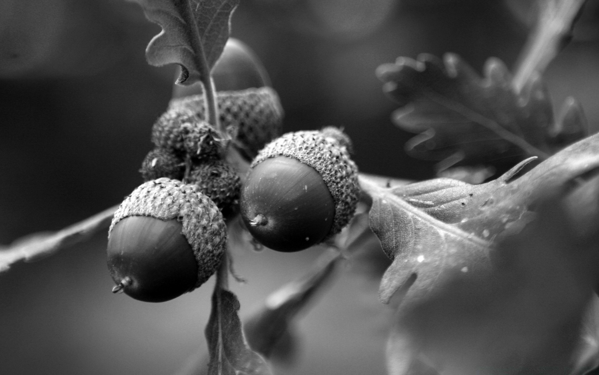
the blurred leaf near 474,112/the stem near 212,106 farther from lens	the blurred leaf
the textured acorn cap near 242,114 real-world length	0.02 metres
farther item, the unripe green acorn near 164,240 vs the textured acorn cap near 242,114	the textured acorn cap
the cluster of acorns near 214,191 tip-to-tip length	0.04 metres
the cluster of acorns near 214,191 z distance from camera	0.10 metres
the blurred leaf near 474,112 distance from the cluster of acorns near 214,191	0.06 metres
